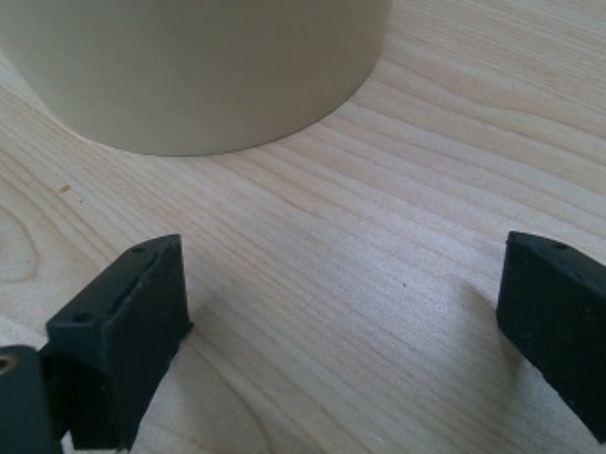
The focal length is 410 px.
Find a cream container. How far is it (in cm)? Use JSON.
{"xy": [190, 65], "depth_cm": 9.8}
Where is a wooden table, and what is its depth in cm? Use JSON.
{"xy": [436, 161], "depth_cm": 12.6}
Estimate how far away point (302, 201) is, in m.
0.119
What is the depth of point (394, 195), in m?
0.120
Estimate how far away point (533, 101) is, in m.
0.138
